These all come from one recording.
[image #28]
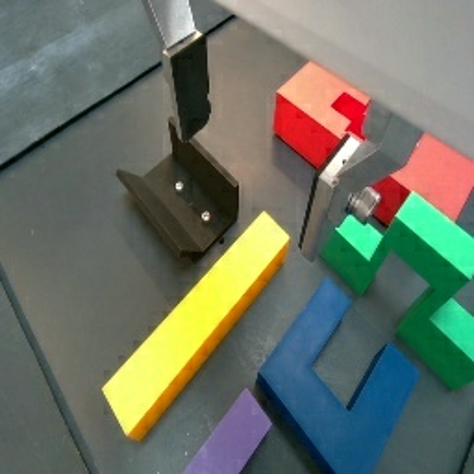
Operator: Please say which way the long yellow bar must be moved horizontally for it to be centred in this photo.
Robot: right
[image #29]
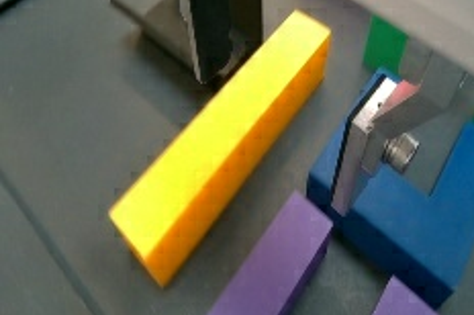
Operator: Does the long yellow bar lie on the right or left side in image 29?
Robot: left
